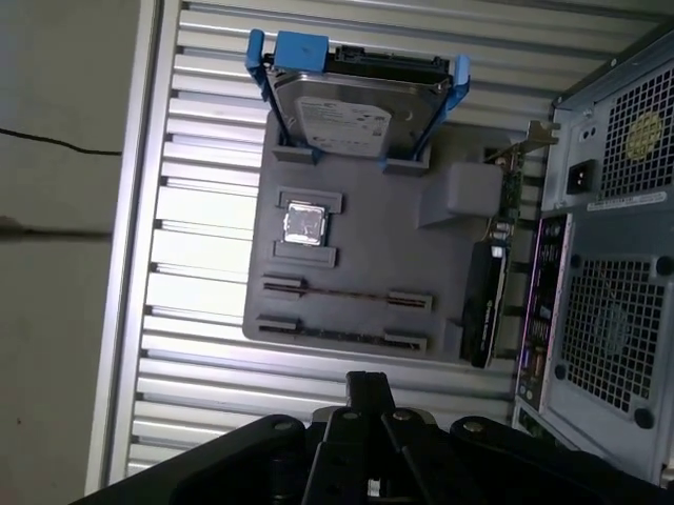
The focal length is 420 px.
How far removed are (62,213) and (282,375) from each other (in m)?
1.13

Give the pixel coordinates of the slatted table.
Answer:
[201, 242]

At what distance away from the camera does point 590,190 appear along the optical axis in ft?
1.05

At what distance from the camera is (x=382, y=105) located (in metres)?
0.24

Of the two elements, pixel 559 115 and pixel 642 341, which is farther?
pixel 559 115

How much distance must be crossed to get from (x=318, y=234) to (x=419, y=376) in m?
0.16

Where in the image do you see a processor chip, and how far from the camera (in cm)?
(306,223), 35.5 cm

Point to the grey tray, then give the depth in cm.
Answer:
(358, 258), 36.6 cm

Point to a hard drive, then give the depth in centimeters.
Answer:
(353, 105), 25.1 centimeters

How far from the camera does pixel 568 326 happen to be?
301mm

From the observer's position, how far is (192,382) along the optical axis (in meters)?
0.38

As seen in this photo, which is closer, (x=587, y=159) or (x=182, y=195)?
(x=587, y=159)

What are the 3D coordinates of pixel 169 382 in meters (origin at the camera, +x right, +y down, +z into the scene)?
(-0.153, 0.114, 0.377)

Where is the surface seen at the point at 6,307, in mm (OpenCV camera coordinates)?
(-967, 149, 1203)

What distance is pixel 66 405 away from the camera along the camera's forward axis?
120.0 centimetres

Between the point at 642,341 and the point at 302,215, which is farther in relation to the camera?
the point at 302,215

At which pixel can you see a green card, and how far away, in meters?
[487,305], 0.295 meters

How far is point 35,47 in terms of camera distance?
1185 millimetres

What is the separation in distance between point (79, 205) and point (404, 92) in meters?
1.24

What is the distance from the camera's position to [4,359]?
1.21 metres

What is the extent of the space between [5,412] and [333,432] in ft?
5.03

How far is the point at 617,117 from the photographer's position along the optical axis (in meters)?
0.30

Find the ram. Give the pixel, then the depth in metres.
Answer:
(342, 294), 0.365 metres
